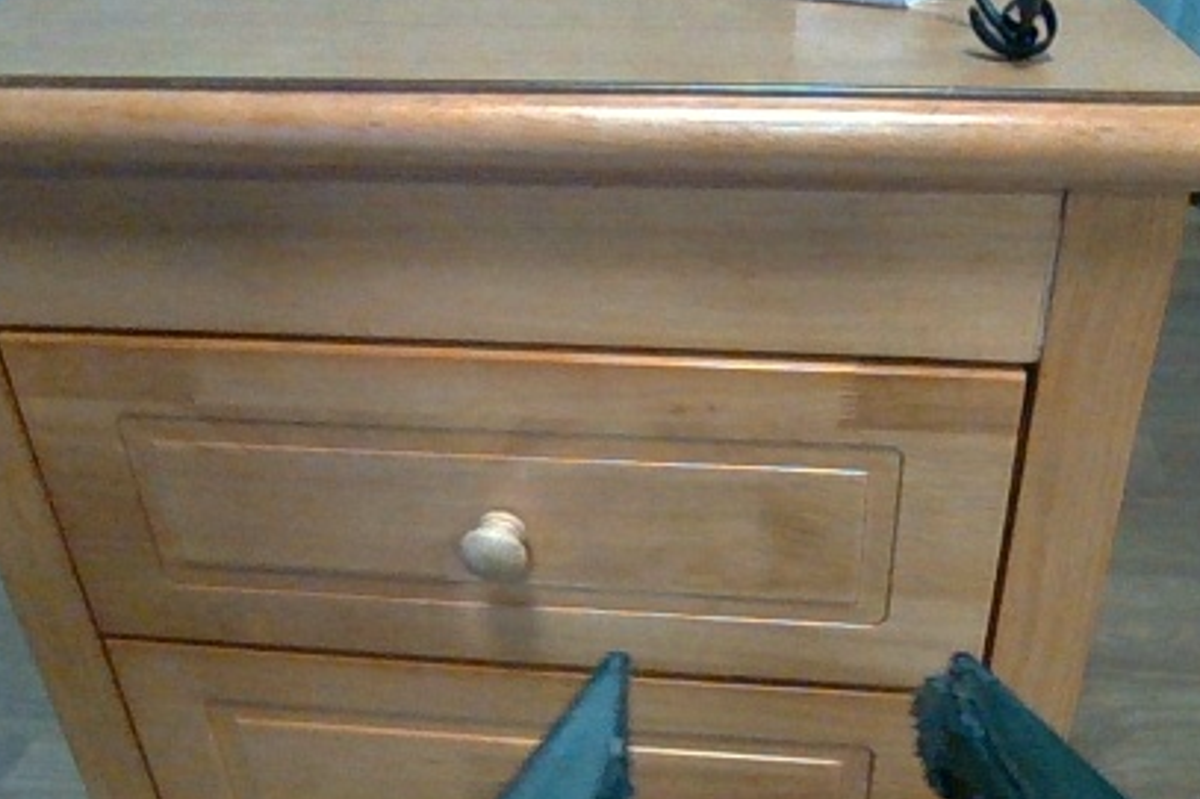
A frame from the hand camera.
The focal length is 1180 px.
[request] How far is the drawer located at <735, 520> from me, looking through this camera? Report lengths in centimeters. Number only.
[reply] 42.9
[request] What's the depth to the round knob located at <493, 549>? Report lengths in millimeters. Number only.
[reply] 424
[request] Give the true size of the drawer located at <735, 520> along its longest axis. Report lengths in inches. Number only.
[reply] 14.3
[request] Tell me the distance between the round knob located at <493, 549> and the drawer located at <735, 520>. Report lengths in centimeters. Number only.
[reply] 8.8
